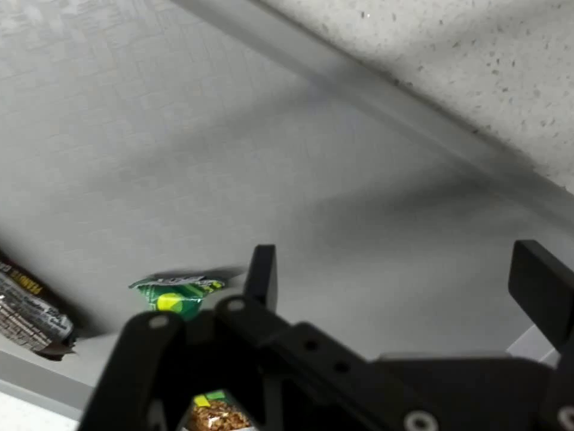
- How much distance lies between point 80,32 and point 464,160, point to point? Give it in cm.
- 19.1cm
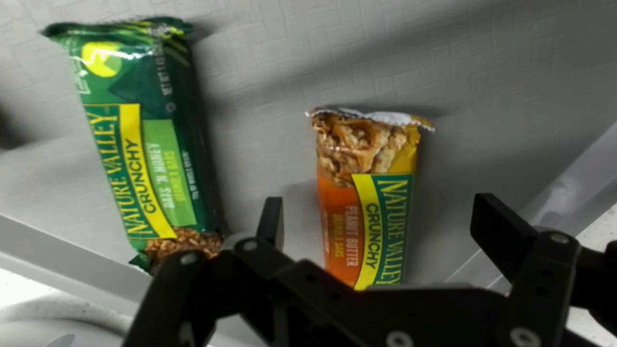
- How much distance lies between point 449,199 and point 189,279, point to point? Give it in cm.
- 13.5cm
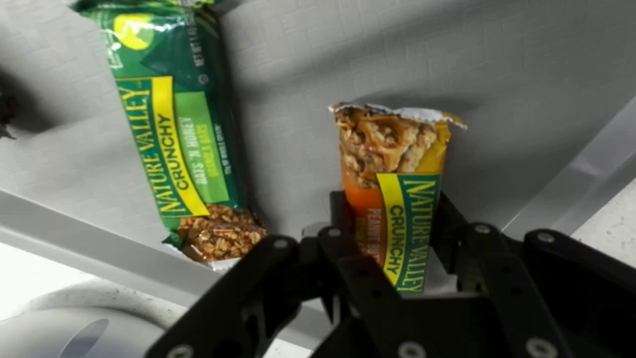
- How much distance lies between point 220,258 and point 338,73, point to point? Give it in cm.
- 11.2cm
